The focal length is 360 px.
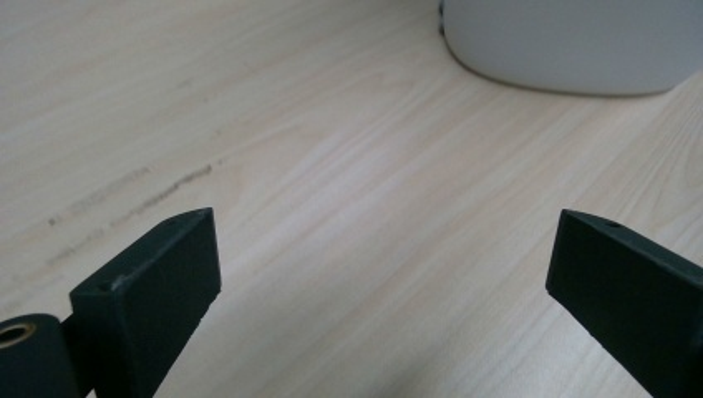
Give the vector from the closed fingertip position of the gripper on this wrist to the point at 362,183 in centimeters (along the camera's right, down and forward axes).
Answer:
(-0.4, -1.5, 9.4)

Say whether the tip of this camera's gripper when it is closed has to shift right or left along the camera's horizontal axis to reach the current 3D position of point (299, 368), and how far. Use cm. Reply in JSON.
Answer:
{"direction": "left", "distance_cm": 3.2}

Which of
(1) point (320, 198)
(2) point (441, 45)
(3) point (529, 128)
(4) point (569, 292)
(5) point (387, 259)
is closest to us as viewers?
(4) point (569, 292)

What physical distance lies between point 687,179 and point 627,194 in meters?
0.040

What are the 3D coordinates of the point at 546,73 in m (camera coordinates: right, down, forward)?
(0.129, -0.082, 0.234)

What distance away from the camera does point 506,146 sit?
22.1 centimetres

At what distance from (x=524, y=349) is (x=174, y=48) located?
0.306 metres

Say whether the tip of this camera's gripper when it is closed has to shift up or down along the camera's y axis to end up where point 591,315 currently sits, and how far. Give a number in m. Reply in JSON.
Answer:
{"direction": "down", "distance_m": 0.019}

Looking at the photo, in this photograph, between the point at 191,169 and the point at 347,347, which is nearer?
the point at 347,347

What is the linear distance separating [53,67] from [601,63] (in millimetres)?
381

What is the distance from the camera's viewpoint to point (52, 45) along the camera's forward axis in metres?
0.281

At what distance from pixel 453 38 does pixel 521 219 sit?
0.141 metres

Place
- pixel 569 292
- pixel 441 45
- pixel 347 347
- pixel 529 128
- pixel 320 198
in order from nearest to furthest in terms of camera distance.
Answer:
pixel 569 292 < pixel 347 347 < pixel 320 198 < pixel 529 128 < pixel 441 45

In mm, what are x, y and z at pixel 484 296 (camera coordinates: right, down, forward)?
(65, 47, 171)

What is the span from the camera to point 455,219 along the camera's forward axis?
19.4 cm

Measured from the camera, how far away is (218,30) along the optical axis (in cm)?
29.1

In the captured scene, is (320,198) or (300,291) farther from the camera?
(320,198)

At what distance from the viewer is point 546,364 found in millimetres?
155

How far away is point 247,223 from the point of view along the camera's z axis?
19.3cm

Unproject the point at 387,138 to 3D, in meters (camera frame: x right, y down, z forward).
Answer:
(0.023, -0.038, 0.226)

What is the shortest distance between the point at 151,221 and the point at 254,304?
7.6cm

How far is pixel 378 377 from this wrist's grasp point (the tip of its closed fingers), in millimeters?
80

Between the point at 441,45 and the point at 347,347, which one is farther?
the point at 441,45

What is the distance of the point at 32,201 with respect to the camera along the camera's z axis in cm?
20.1

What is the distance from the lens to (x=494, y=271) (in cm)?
17.8

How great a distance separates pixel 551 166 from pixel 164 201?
0.225 metres

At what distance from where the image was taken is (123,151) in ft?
0.724
